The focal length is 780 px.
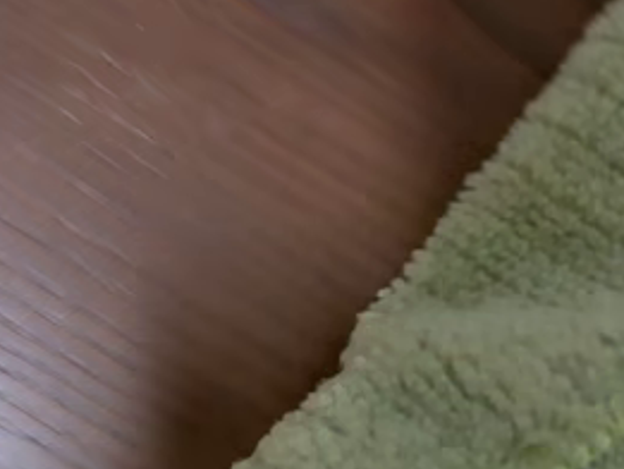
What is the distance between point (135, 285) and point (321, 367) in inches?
1.18

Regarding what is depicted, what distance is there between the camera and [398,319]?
0.116 metres

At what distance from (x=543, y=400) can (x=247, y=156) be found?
0.185ft

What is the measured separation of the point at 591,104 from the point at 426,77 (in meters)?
0.025

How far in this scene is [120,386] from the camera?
0.111 m

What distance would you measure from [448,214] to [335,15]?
0.113ft

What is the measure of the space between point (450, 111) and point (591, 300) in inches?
1.40

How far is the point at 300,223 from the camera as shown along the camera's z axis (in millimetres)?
116

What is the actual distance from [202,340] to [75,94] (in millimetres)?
40

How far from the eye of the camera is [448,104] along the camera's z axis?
0.121 m

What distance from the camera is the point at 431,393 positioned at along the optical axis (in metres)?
0.111

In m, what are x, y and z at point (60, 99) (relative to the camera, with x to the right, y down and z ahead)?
(-0.036, -0.019, 0.111)

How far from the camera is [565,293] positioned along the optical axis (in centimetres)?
11.6

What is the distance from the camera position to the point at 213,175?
4.50 inches

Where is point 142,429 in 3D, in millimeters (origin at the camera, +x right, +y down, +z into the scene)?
(-25, 28, 111)

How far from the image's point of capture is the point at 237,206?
11.5 cm

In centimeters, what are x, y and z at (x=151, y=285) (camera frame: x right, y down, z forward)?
(-2.3, 0.8, 11.2)

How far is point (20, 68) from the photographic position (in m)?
0.110
